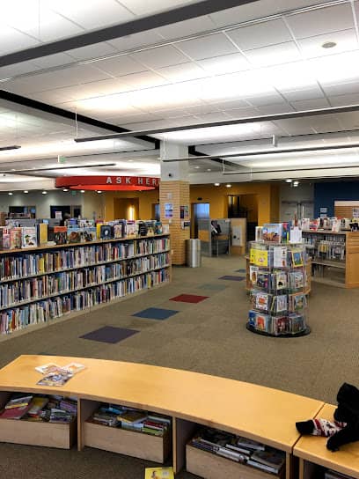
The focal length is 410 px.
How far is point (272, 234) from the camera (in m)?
6.242
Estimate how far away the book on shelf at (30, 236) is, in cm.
638.7
